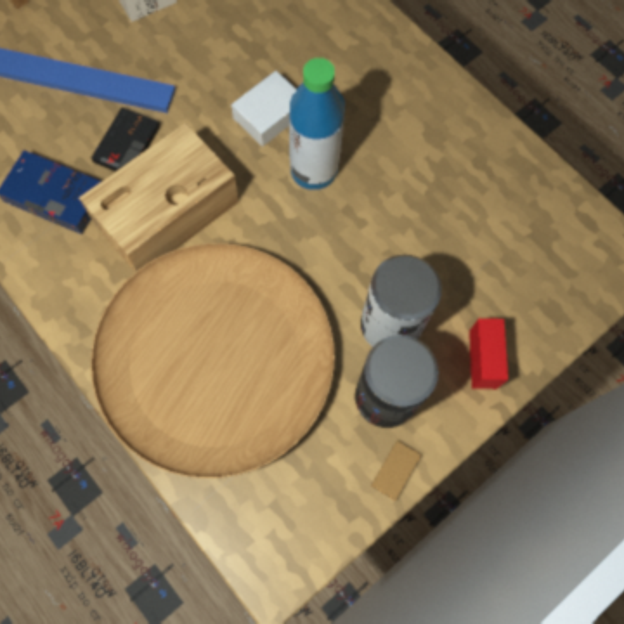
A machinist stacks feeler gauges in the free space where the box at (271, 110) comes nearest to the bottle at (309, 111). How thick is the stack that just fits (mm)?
35 millimetres
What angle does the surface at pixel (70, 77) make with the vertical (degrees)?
89°
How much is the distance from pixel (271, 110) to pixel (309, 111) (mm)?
145 millimetres
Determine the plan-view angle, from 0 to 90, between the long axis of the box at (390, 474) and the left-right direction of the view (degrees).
59°
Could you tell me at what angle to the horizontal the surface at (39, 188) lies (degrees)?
0°
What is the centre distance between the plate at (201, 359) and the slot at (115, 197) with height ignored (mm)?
194 millimetres
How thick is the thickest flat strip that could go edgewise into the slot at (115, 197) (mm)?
15 millimetres
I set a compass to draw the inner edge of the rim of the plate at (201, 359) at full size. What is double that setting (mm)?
248 millimetres
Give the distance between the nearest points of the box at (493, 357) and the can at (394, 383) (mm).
59 millimetres
